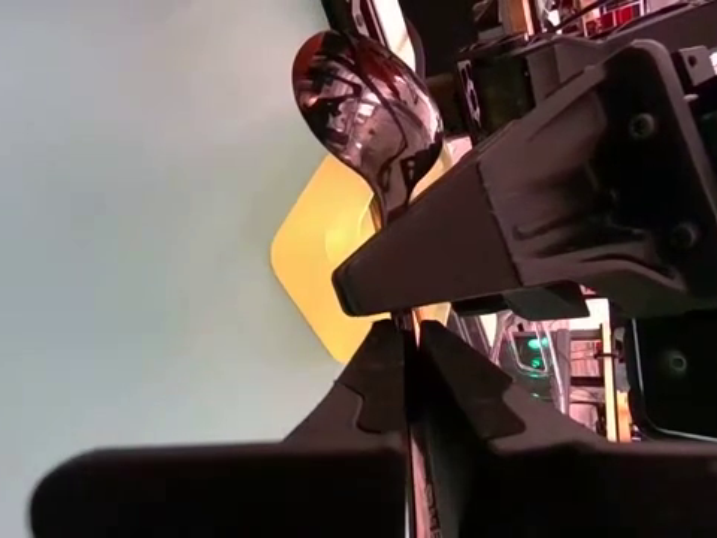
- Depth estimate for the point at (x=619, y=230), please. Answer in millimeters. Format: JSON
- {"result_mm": 112}
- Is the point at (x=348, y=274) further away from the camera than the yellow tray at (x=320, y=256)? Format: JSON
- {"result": false}
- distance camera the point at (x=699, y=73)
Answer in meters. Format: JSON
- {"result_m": 0.114}
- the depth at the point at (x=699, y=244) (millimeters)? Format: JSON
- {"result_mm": 105}
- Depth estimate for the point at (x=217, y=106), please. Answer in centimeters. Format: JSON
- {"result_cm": 25.8}
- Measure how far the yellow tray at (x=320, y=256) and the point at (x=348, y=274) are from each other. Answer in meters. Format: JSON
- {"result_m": 0.161}
